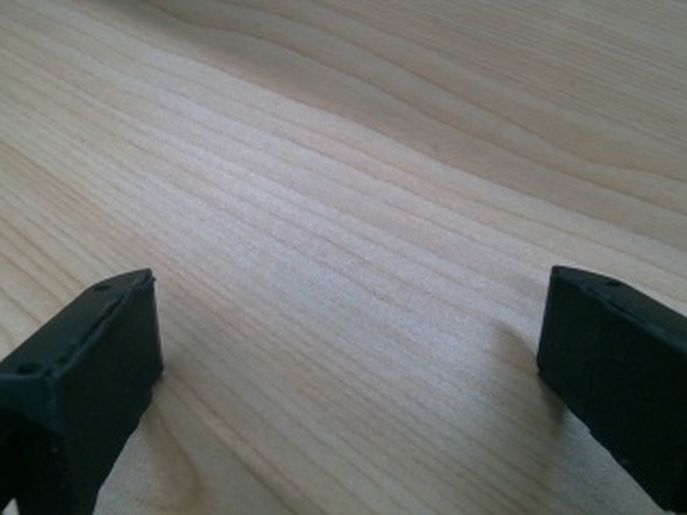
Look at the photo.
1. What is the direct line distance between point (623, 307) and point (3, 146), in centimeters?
15.3 centimeters
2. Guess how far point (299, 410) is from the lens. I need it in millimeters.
97 millimeters
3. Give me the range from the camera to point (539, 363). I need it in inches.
4.1 inches
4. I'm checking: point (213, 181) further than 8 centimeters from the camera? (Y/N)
Y
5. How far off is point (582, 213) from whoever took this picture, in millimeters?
126 millimeters
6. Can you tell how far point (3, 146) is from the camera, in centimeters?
12.5 centimeters
